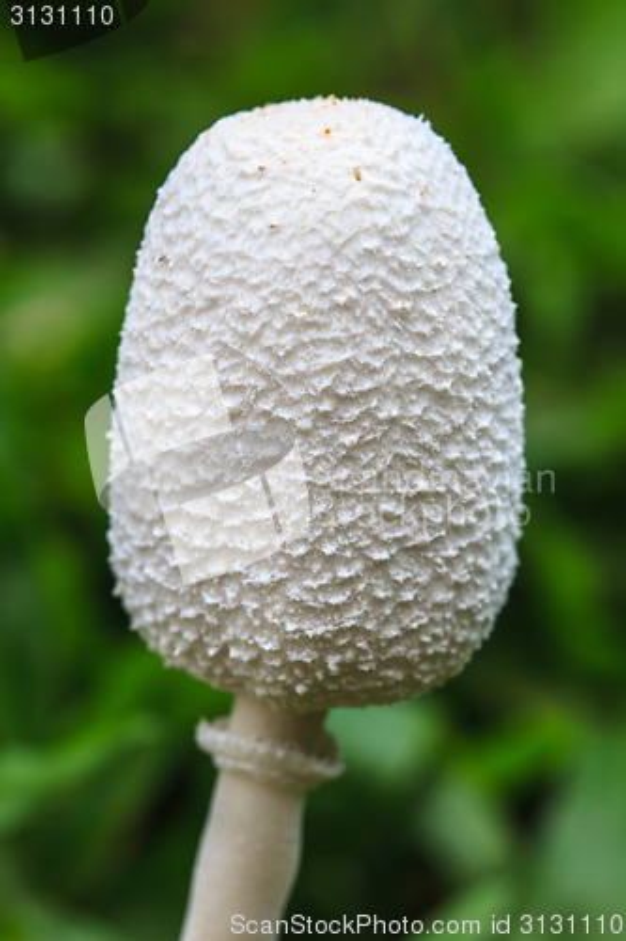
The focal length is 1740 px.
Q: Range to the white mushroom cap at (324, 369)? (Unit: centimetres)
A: 12.4 cm
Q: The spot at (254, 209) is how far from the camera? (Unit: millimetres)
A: 125 mm
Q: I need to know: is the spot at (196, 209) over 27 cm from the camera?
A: nope
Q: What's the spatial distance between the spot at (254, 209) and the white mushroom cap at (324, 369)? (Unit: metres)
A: 0.013 m
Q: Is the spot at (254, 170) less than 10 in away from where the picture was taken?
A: yep
